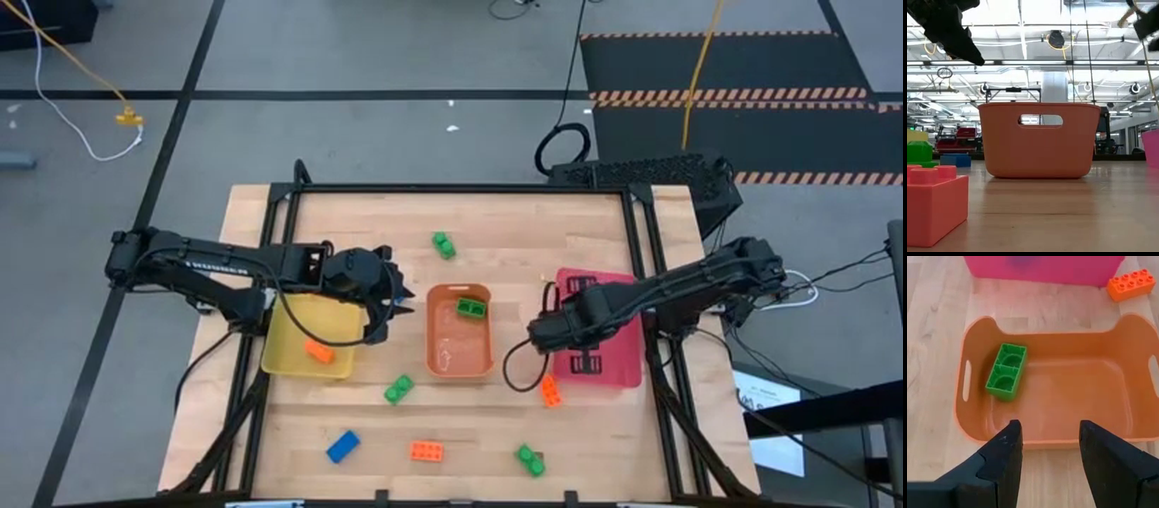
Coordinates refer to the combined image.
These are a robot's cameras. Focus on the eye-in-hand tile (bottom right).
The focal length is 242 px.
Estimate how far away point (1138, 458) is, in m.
0.069
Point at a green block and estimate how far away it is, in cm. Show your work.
Location: (1007, 372)
Endpoints: (998, 398), (1014, 345)
Span in the image = sqrt((1014 - 998)^2 + (398 - 345)^2) = 55 px
Actual span ≈ 6.7 cm
Depth = focal length * actual span / span in the image = 242 * 6.7 / 55 = 29.5 cm
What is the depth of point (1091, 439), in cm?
8.8
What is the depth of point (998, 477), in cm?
6.3
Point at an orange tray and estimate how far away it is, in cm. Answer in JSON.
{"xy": [1063, 384], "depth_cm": 30.9}
